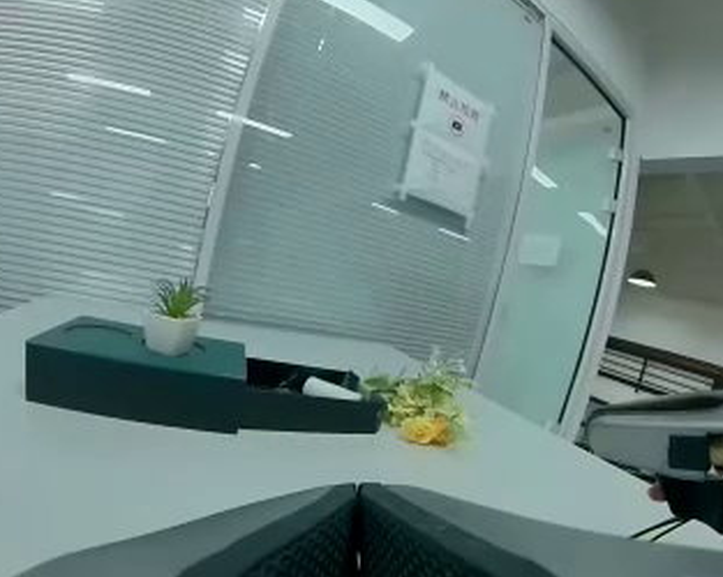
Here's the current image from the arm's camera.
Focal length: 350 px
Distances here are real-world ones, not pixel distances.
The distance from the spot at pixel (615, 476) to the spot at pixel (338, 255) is 905 millimeters.
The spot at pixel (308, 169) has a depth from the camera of 1017 millimeters.
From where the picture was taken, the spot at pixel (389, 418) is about 498 millimeters away.
